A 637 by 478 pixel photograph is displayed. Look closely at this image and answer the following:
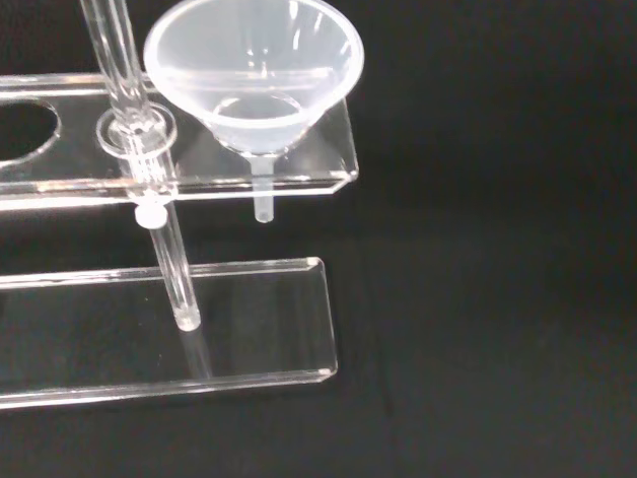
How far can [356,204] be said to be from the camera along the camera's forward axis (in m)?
0.51

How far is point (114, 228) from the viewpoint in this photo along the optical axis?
482mm

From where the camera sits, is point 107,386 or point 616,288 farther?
point 616,288

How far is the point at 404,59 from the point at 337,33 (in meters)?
0.37

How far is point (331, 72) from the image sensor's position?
274mm

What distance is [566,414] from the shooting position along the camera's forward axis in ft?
1.33

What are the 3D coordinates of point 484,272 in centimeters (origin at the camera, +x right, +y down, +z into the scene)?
(12.6, 2.6, 47.3)

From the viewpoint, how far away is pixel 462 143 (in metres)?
0.56

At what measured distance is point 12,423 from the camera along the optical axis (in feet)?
1.27

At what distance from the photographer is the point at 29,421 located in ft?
1.28

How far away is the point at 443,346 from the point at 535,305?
0.08 metres

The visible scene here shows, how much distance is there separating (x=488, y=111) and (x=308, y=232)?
0.23 metres

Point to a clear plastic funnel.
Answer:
(254, 71)

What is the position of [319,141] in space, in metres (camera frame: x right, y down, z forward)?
(0.000, -0.045, 0.284)

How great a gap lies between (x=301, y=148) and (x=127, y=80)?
0.261 ft

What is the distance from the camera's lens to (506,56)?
2.096 ft

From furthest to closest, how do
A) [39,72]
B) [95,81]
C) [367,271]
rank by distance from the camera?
[39,72], [367,271], [95,81]

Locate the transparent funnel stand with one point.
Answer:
[53, 182]

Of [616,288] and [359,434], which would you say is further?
[616,288]
